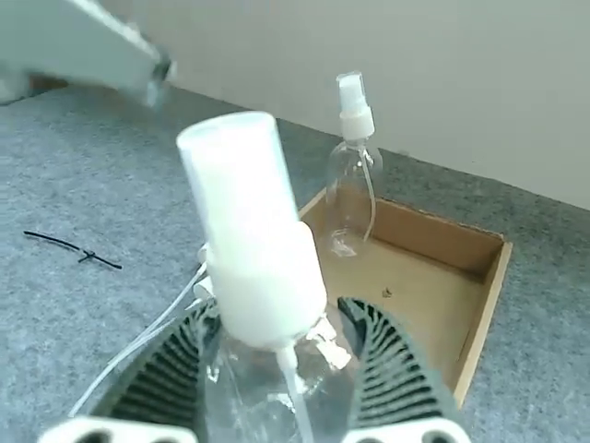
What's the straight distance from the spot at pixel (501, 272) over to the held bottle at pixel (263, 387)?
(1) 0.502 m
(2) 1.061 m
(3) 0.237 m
3

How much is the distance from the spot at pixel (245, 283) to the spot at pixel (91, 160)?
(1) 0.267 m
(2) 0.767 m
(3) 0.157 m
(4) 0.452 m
4

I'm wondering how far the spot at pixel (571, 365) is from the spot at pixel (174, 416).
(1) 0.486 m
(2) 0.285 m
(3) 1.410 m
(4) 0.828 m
2

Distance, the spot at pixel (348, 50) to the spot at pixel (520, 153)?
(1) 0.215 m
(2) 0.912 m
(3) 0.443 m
1

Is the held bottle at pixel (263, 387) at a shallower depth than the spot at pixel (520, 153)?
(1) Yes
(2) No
1

